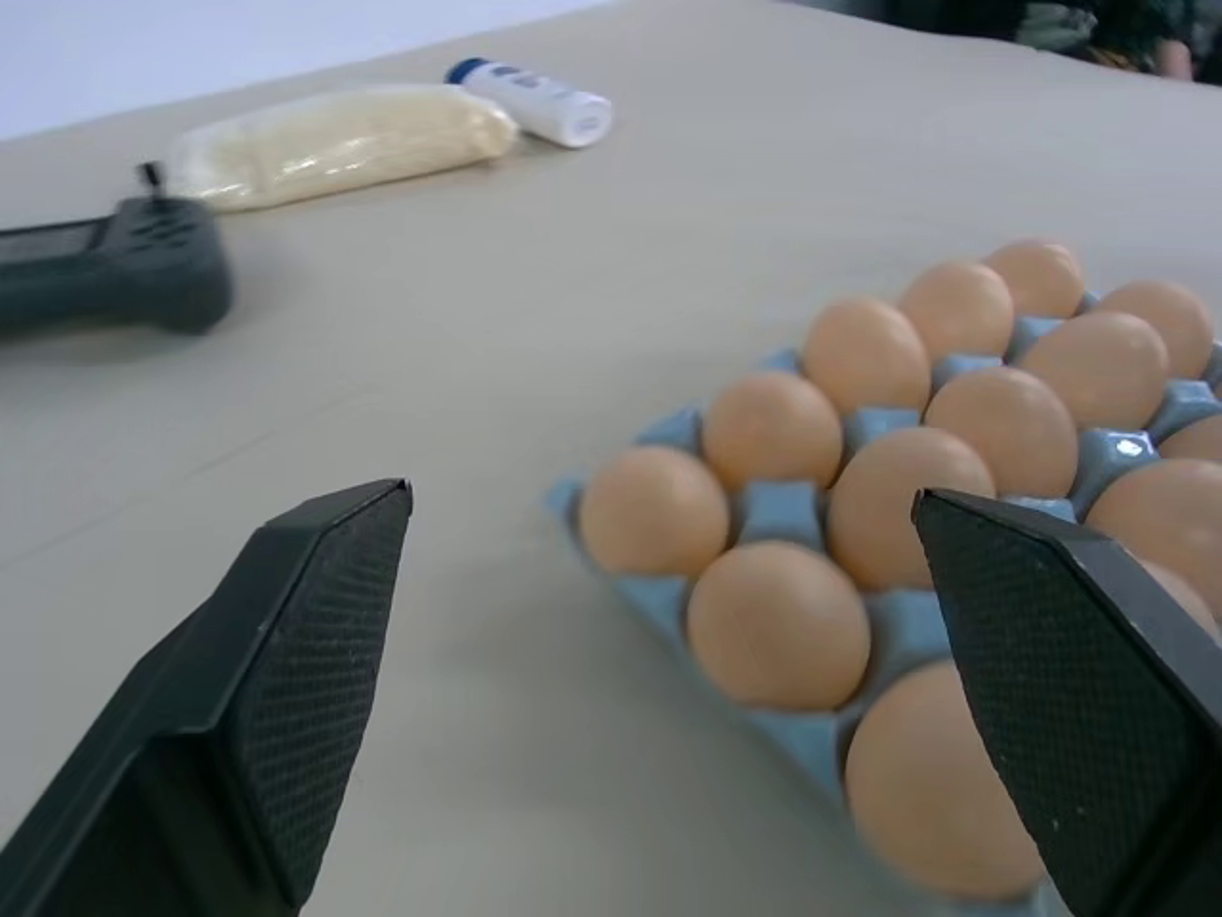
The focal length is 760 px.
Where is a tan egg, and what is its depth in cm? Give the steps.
Position in the image: (778, 625)
Edge pixels: (686, 625), (867, 625)
Span in pixels = 867 - 686 = 181 px
Actual span ≈ 4.1 cm
Distance from the camera = focal length × actual span / span in pixels = 760 × 4.1 / 181 = 17.2 cm
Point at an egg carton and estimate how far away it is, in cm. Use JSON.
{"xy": [774, 511], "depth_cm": 19.3}
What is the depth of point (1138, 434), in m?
0.217
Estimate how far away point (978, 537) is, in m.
0.087
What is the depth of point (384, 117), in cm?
43.6
